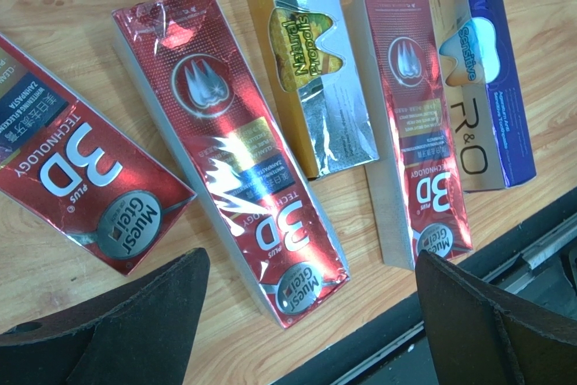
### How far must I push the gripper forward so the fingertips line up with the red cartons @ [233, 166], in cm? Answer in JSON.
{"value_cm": 8}

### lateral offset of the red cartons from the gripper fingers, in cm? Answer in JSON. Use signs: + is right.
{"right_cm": -5}

